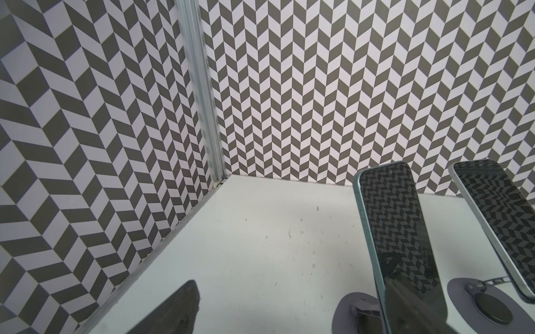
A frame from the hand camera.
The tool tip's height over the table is 15.3 centimetres.
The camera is 24.4 centimetres above the table.
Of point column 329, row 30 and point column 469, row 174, point column 469, row 174 is lower.
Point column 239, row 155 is 3.8 centimetres above the table.
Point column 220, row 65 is 24.6 centimetres above the table.
